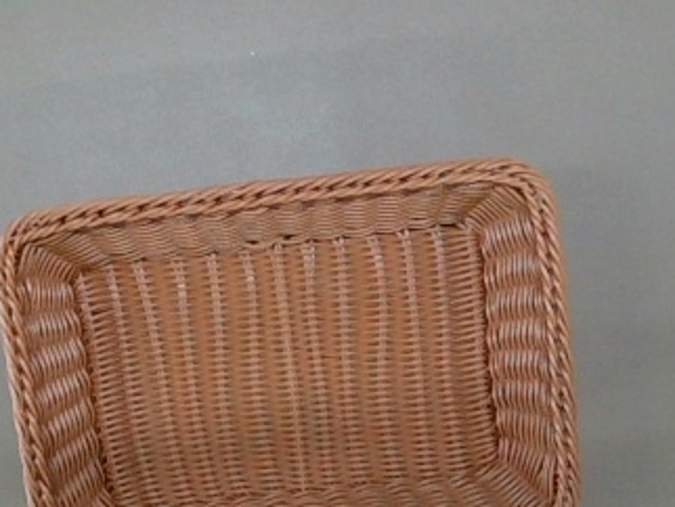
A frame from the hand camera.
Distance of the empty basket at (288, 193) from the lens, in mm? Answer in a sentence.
The camera sees the empty basket at (288, 193) at a depth of 483 millimeters.

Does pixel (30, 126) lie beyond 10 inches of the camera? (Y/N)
Y

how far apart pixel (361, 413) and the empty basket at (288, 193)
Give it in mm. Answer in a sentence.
The real-world distance between pixel (361, 413) and the empty basket at (288, 193) is approximately 165 millimeters.

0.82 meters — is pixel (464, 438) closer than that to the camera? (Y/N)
Y

